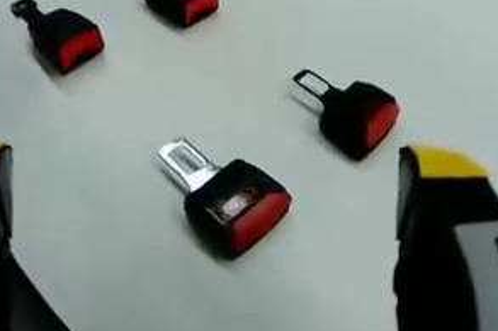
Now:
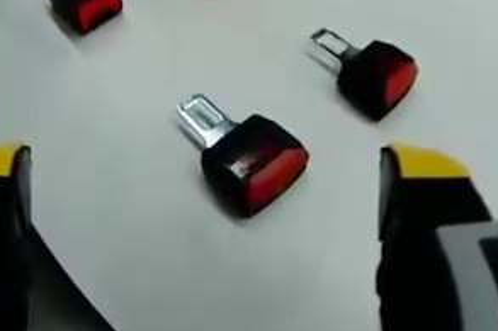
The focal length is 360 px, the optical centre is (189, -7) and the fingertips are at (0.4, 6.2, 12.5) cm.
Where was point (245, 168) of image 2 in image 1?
[228, 212]
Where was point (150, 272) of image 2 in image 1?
[137, 311]
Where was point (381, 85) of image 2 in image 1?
[363, 126]
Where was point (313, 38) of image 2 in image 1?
[295, 79]
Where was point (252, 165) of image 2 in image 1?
[236, 208]
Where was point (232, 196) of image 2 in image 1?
[215, 238]
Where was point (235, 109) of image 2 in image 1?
[217, 153]
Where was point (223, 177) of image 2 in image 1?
[207, 220]
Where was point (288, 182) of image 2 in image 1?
[271, 225]
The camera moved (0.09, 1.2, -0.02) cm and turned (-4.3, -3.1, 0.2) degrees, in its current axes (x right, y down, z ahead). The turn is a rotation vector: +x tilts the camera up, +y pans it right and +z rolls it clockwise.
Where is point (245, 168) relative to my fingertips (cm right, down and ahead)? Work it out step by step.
Match in image 1: (228, 212)
Lens distortion: too large to triangulate
Depth ~ 17.1 cm
Right of the camera ~ 2.9 cm
Down from the camera ~ 9.2 cm
Offset = (right, down, depth) - fingertips = (2.9, 9.2, 17.1) - (0.4, 6.2, 12.5) = (2.5, 3.0, 4.6) cm
If I closed now, would that point be between the fingertips? no
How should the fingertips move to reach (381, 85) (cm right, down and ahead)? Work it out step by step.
Match in image 1: (363, 126)
Lens distortion: too large to triangulate
Depth ~ 20.7 cm
Right of the camera ~ 12.6 cm
Down from the camera ~ 6.1 cm
Offset = (right, down, depth) - fingertips = (12.6, 6.1, 20.7) - (0.4, 6.2, 12.5) = (12.2, -0.1, 8.2) cm
If I closed now, would that point be between the fingertips? no
